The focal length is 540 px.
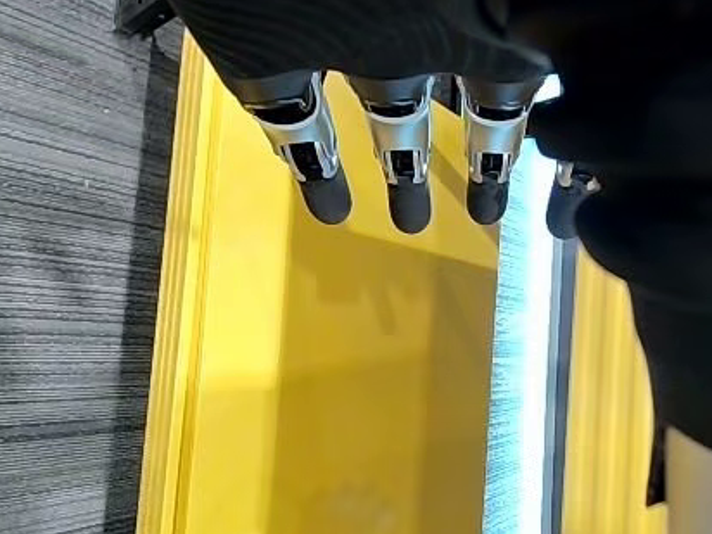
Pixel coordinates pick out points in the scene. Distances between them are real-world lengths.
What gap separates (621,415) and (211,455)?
318 mm

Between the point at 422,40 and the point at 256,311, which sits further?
the point at 256,311

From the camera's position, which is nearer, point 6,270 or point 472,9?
point 472,9

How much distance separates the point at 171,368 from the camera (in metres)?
0.409

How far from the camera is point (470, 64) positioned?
0.329 ft

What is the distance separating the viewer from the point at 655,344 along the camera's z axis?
0.061 m

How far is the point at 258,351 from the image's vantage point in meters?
0.441

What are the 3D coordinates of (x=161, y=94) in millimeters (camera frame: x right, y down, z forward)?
(-209, -186, 670)

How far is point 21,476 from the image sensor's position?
1.767 feet

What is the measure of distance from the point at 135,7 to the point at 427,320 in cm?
43.2

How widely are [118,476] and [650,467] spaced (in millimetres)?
628

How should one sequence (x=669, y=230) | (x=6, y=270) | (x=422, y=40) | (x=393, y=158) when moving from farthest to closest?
(x=6, y=270) > (x=393, y=158) > (x=422, y=40) > (x=669, y=230)

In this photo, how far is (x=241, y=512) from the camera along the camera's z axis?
42.0 centimetres

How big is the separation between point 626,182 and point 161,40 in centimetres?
69.8

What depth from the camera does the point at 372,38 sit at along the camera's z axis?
92 mm

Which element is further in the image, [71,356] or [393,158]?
[71,356]

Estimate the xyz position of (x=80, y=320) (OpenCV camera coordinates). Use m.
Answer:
(-0.271, 0.057, 0.588)

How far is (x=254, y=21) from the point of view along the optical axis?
0.293 feet

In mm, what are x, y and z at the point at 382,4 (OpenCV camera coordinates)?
(4, -36, 82)

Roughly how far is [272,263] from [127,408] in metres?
0.280

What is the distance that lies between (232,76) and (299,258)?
0.369 metres

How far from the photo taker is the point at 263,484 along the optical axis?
435 mm

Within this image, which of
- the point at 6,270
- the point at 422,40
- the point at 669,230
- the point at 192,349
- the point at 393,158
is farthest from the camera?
the point at 6,270
